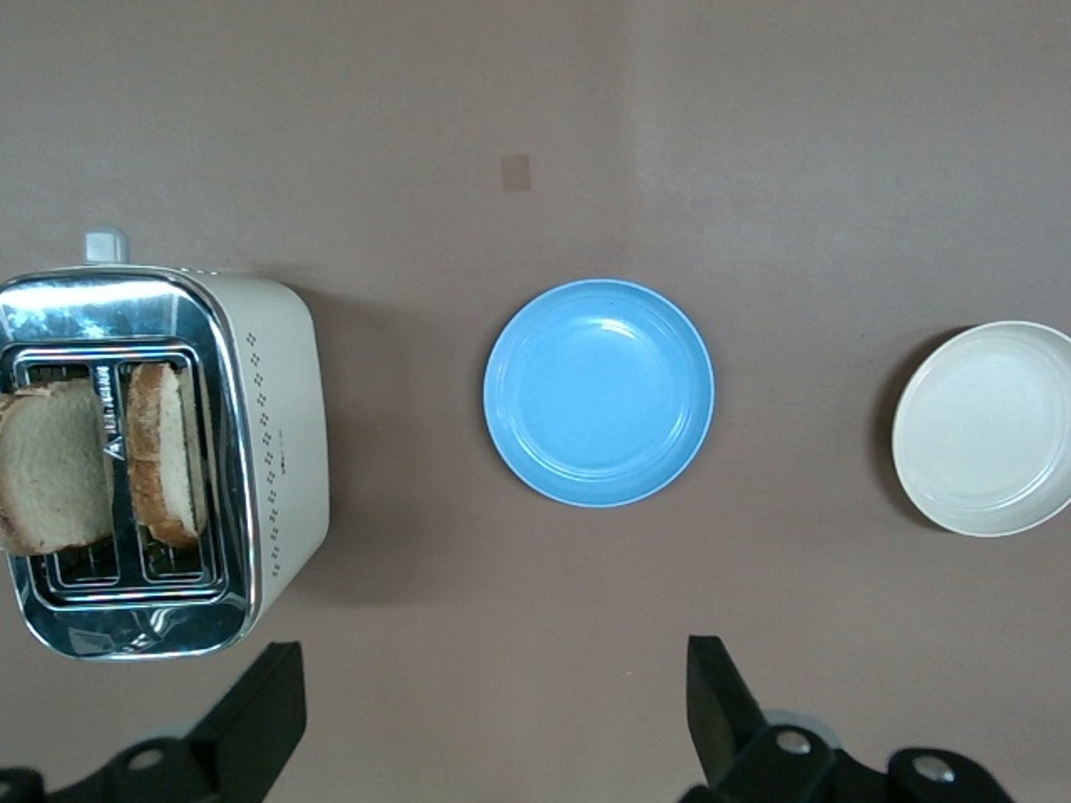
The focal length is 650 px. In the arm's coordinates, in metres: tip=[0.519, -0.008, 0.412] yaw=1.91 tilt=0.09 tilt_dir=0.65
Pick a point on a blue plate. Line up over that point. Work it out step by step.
Blue plate: pixel (599, 375)
Where the gripper would land: (517, 400)
Gap right in the picture ≈ 0.073 m
Gap up in the picture ≈ 0.020 m
Picture right, in the arm's axes = (cos(yaw), sin(yaw)) = (cos(1.91), sin(1.91)) = (-0.333, 0.943)
Picture up, in the arm's axes = (-sin(yaw), cos(yaw)) = (-0.943, -0.333)
Move = gap right × picture right + gap up × picture up = 0.073 × (-0.333, 0.943) + 0.020 × (-0.943, -0.333) = (-0.043, 0.062) m
New position = tip + move = (0.519, -0.008) + (-0.043, 0.062) = (0.476, 0.054) m
Distance to move = √((-0.043)² + 0.062²) = 0.075 m
Lined up before the move (within 0.02 m)? 0.075 ≥ 0.02, so no
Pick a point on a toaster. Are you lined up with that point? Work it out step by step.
Toaster: pixel (128, 598)
Where the gripper would land: (517, 400)
Gap right in the picture ≈ -0.248 m
Gap up in the picture ≈ -0.096 m
Picture right, in the arm's axes = (cos(yaw), sin(yaw)) = (cos(1.91), sin(1.91)) = (-0.333, 0.943)
Picture up, in the arm's axes = (-sin(yaw), cos(yaw)) = (-0.943, -0.333)
Move = gap right × picture right + gap up × picture up = -0.248 × (-0.333, 0.943) + (-0.096) × (-0.943, -0.333) = (0.173, -0.202) m
New position = tip + move = (0.519, -0.008) + (0.173, -0.202) = (0.692, -0.210) m
Distance to move = √(0.173² + (-0.202)²) = 0.266 m
Lined up (within 0.02 m)? 0.266 ≥ 0.02, so no
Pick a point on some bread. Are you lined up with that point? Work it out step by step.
Bread: pixel (54, 460)
Where the gripper would land: (517, 400)
Gap right in the picture ≈ -0.271 m
Gap up in the picture ≈ -0.002 m
Picture right, in the arm's axes = (cos(yaw), sin(yaw)) = (cos(1.91), sin(1.91)) = (-0.333, 0.943)
Picture up, in the arm's axes = (-sin(yaw), cos(yaw)) = (-0.943, -0.333)
Move = gap right × picture right + gap up × picture up = -0.271 × (-0.333, 0.943) + (-0.002) × (-0.943, -0.333) = (0.092, -0.255) m
New position = tip + move = (0.519, -0.008) + (0.092, -0.255) = (0.611, -0.263) m
Distance to move = √(0.092² + (-0.255)²) = 0.271 m
Lined up (within 0.02 m)? 0.271 ≥ 0.02, so no
